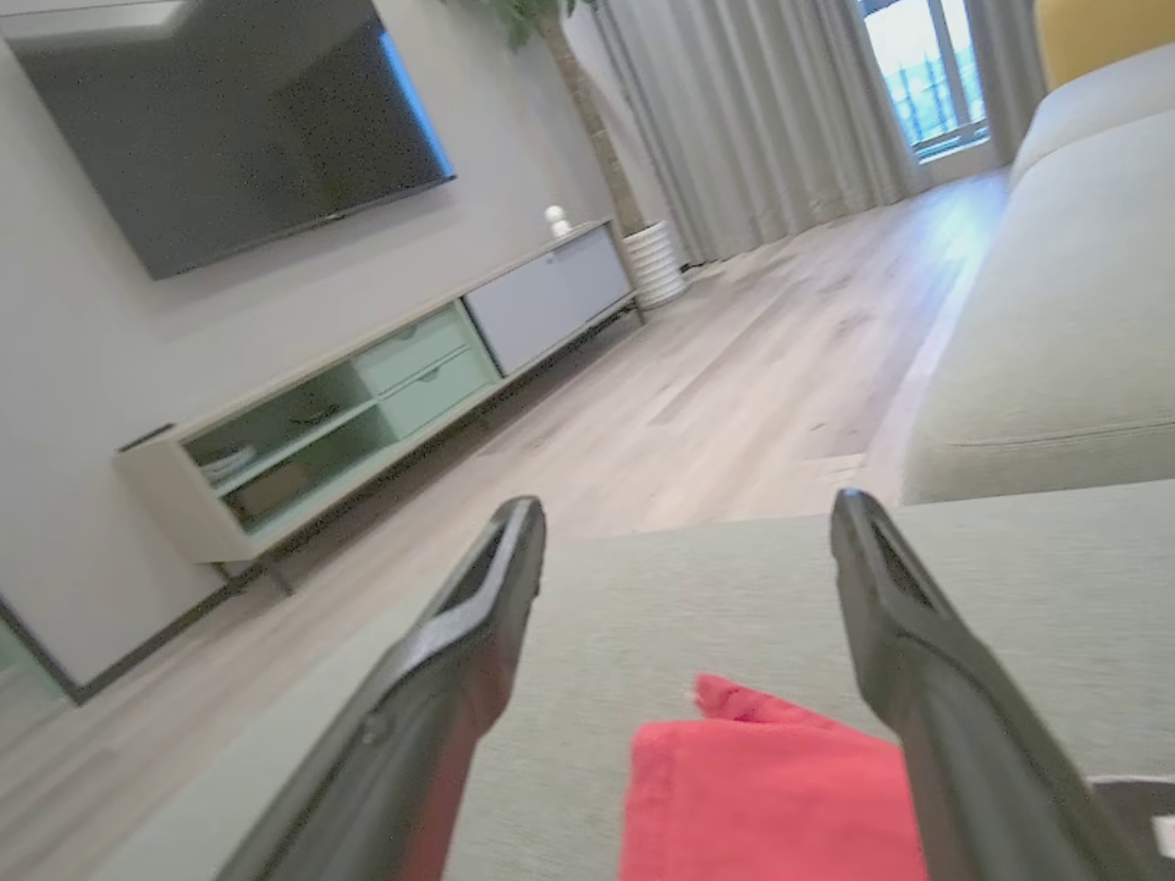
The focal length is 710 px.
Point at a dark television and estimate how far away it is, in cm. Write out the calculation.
Position in the image: (232, 104)
Edge pixels: (190, 0), (272, 238)
Span in pixels = sqrt((272 - 190)**2 + (238 - 0)**2) = 252 px
True span ~ 72.3 cm
Depth = focal length * true span / span in pixels = 710 * 72.3 / 252 = 203.7 cm
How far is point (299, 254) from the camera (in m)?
2.316
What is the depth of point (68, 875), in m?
1.134
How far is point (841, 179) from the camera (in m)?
3.542
